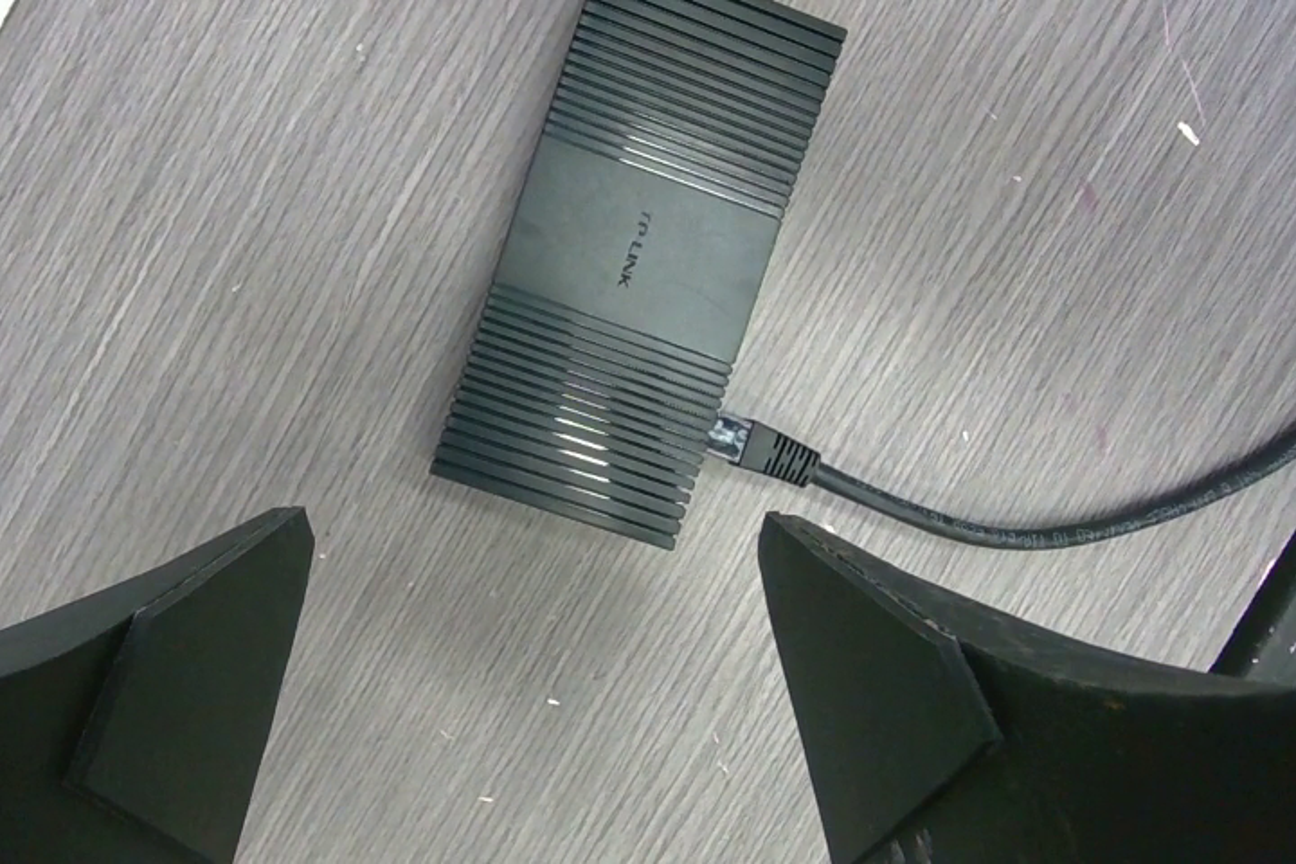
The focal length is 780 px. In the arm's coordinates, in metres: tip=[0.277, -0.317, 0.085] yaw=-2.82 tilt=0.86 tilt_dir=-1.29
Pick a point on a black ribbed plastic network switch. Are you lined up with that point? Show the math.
Black ribbed plastic network switch: at (683, 116)
Going straight down, the gripper lands at: (524, 504)
Offset right in the picture ≈ 0.040 m
Offset up in the picture ≈ 0.096 m
Picture right, in the arm's axes = (cos(yaw), sin(yaw)) = (cos(-2.82), sin(-2.82)) = (-0.949, -0.316)
Picture up, in the arm's axes = (-sin(yaw), cos(yaw)) = (0.316, -0.949)
Move = offset right × picture right + offset up × picture up = 0.040 × (-0.949, -0.316) + 0.096 × (0.316, -0.949) = (-0.008, -0.104) m
Goal = tip + move = (0.277, -0.317) + (-0.008, -0.104) = (0.269, -0.421) m
Distance to move = √((-0.008)² + (-0.104)²) = 0.104 m
Lined up (within 0.02 m)? 0.104 ≥ 0.02, so no
